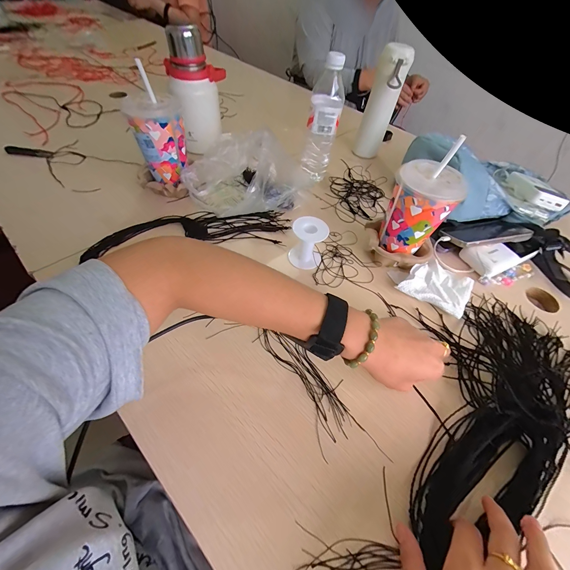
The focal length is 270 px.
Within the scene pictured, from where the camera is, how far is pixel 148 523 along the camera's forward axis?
325 mm

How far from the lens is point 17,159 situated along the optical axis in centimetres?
62.4

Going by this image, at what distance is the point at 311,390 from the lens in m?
0.332

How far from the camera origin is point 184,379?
1.078ft

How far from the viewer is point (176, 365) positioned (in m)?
0.337

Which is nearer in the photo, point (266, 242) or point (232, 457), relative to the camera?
point (232, 457)

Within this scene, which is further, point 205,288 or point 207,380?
point 207,380

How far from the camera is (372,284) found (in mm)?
447

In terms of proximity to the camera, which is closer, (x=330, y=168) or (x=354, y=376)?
(x=354, y=376)

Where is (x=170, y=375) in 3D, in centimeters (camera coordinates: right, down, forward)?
(-14.2, 11.2, 33.0)

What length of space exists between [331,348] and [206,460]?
0.586 ft

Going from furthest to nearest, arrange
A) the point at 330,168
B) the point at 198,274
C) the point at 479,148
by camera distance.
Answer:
1. the point at 479,148
2. the point at 330,168
3. the point at 198,274

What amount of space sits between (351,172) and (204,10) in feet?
6.504

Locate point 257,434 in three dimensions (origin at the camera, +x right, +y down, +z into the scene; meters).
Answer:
(-0.031, 0.167, 0.298)

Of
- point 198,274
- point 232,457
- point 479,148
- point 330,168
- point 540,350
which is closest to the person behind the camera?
point 198,274

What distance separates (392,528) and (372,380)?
0.472 ft

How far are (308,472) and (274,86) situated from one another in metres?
1.219

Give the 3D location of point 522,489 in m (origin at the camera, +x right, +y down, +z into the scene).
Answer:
(0.247, 0.213, 0.275)

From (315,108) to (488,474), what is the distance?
630 mm

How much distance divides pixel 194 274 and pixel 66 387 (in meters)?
0.114

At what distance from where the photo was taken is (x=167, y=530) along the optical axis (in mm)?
324

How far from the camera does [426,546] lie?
248mm

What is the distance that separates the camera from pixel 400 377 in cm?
28.1
